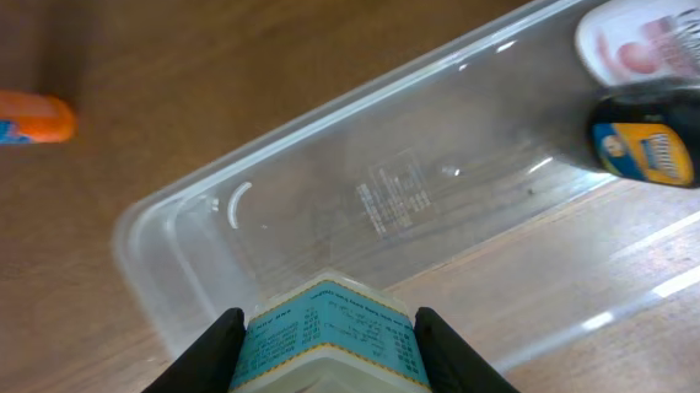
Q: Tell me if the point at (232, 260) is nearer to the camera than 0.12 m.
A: Nope.
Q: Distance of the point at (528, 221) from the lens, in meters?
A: 0.266 m.
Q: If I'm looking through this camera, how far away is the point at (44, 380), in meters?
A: 0.262 m.
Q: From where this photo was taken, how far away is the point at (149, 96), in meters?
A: 0.237 m.
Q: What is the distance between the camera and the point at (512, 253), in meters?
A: 0.269 m.
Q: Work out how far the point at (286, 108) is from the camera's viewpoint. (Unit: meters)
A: 0.243 m.
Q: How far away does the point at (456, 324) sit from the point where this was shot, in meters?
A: 0.275 m.
